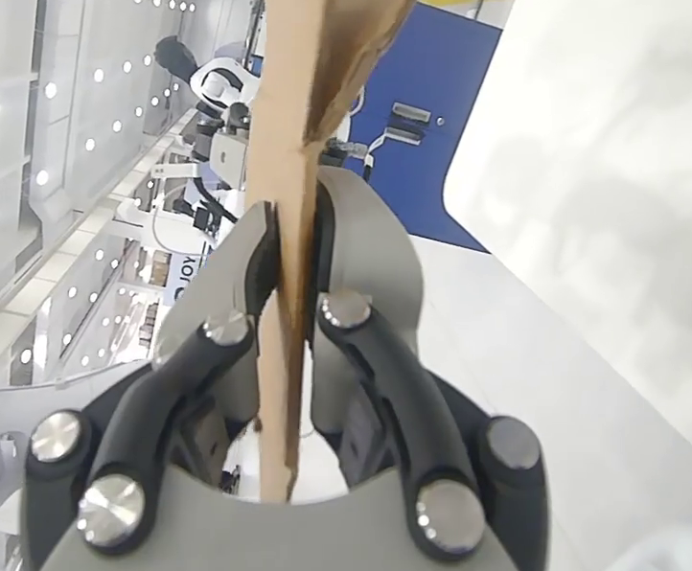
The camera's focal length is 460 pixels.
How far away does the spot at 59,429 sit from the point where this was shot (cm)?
7.2 cm
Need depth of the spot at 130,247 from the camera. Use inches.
259.9 in
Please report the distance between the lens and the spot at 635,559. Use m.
0.702 m
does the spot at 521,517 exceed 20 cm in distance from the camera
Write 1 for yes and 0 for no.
0
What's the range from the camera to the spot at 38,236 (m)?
5.558 m
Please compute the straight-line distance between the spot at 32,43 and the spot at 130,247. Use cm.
314.2 cm
